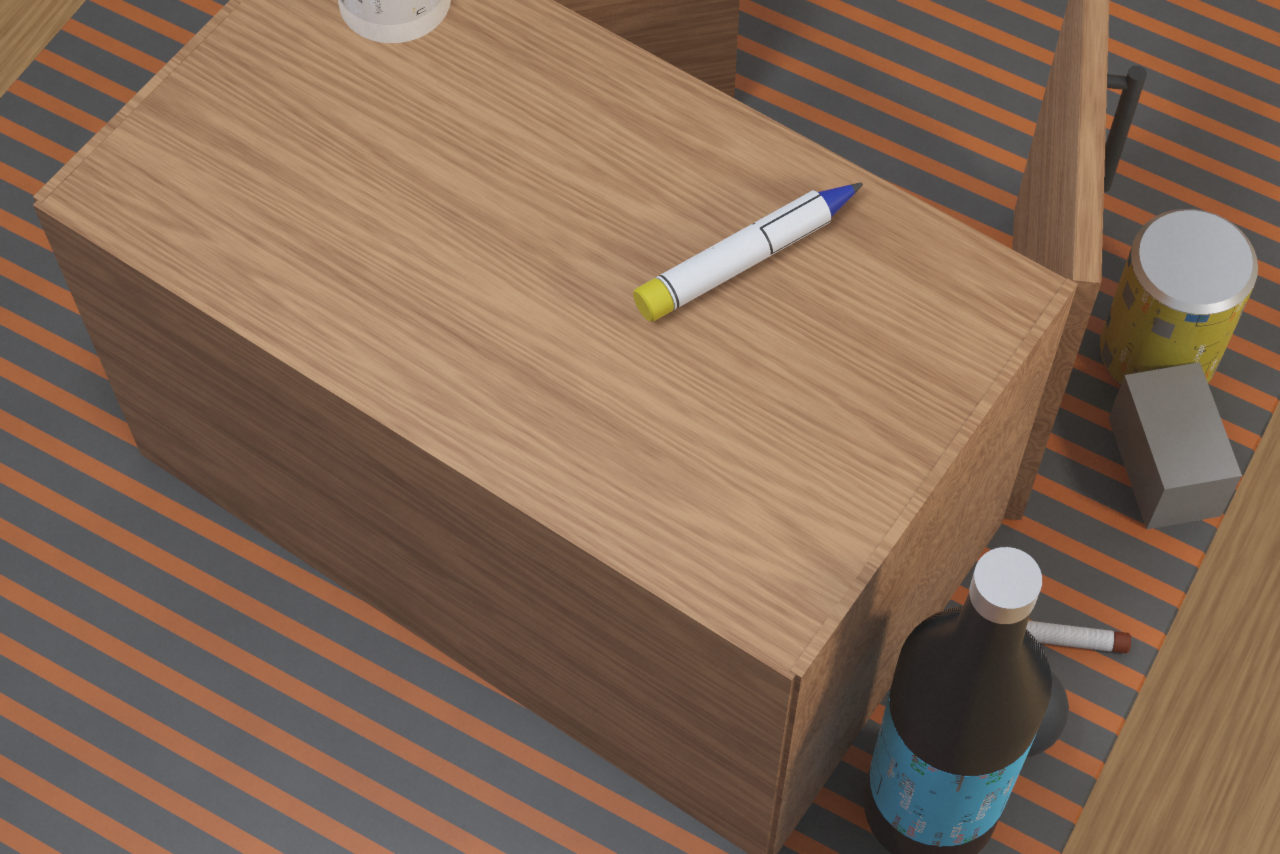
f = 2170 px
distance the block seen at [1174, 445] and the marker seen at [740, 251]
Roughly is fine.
0.35 m
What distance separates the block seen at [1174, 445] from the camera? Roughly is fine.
1.28 m
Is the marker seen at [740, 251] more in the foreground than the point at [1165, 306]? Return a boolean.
true
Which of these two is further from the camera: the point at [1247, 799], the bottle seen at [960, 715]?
the point at [1247, 799]
